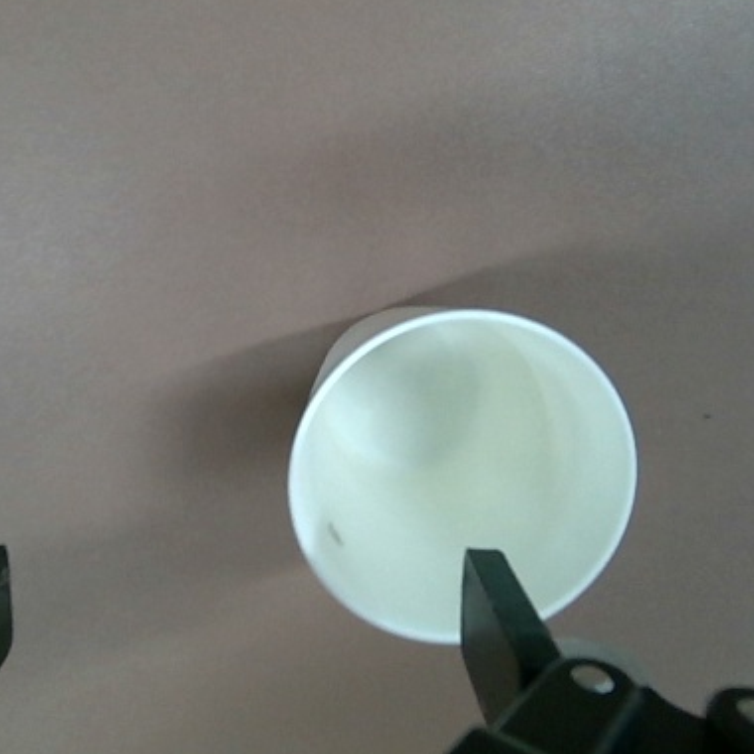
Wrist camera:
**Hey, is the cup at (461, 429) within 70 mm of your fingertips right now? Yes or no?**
no

